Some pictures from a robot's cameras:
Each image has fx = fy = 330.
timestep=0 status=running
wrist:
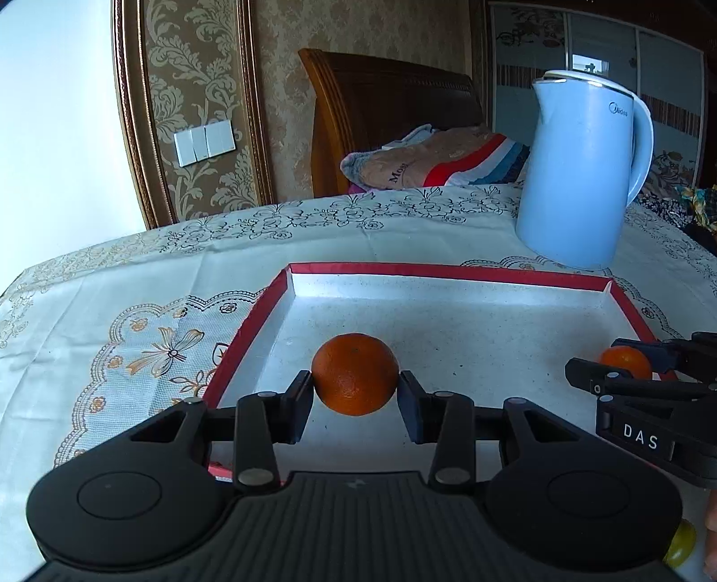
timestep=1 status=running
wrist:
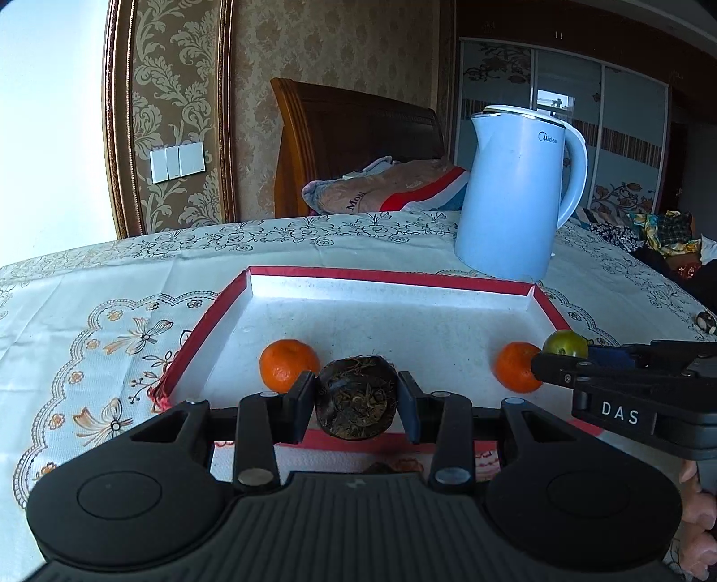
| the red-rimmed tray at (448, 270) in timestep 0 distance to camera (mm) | 285 |
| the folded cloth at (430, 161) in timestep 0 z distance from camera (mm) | 1038 |
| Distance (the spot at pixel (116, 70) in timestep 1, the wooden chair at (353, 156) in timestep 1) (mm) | 1070 |
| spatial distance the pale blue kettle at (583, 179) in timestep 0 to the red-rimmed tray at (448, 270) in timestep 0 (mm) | 210 |
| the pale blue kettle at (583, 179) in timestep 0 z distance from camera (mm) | 300 |
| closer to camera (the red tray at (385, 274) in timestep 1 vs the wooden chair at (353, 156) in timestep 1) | red tray |
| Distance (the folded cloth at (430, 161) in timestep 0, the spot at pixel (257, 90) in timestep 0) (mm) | 600 |
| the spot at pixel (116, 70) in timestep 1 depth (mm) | 507 |
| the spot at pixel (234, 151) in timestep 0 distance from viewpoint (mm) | 835 |
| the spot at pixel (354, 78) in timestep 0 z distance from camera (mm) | 1064 |
